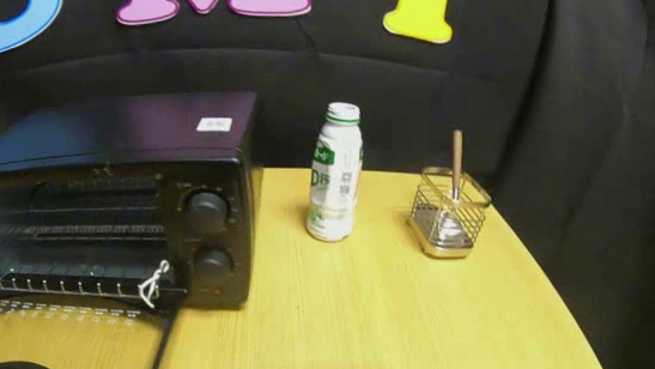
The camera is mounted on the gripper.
how far the table at (468,322) from the spot at (308,312)
Reply in plain English. Between the table at (468,322) and the spot at (308,312), the distance is 0.187 m.
What's the distance to the table at (468,322) from the camera position? Reply in plain English. The table at (468,322) sits 0.403 m from the camera.
Check the photo: how much farther is the spot at (253,94) than the spot at (89,147)? Reply in plain English. Depth-wise, the spot at (253,94) exceeds the spot at (89,147) by 0.177 m.
distance from camera to the spot at (226,50)? Reply in plain English. The estimated depth of the spot at (226,50) from the camera is 0.708 m.
